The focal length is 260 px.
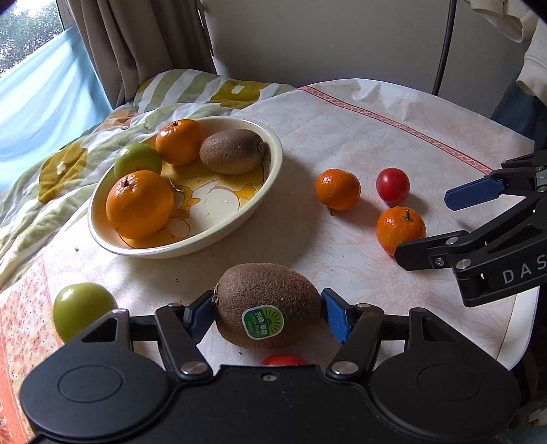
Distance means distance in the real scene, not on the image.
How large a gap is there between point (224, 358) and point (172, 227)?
0.402 ft

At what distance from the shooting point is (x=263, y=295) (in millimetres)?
122

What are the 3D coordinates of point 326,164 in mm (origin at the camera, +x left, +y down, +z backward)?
(-59, -75, -252)

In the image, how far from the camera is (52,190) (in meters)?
0.606

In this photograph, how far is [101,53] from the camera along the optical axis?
728mm

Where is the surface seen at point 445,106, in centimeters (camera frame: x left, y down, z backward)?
(-22.6, -16.8, -23.7)

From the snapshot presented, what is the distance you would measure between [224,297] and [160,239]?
10.9 centimetres

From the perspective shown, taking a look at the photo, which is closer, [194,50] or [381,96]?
[381,96]

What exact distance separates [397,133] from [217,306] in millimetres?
300

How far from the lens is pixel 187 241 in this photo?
0.535ft

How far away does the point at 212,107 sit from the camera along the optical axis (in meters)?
0.717

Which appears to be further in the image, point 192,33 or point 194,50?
point 194,50

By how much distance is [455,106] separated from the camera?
22.6 centimetres

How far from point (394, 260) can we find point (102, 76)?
1.350 metres

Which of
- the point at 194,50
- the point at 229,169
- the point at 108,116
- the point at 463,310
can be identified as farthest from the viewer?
the point at 194,50

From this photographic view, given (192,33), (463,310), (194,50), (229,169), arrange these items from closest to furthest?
1. (463,310)
2. (229,169)
3. (192,33)
4. (194,50)

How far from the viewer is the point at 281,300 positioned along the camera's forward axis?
12.2 cm

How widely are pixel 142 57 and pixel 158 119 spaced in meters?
0.491

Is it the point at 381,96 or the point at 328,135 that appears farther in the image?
the point at 381,96

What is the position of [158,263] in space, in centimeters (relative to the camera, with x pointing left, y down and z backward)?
(9.3, 2.2, -19.9)

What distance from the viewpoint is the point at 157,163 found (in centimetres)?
23.8

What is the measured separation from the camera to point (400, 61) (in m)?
0.588

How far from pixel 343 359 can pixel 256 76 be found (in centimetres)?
130.6
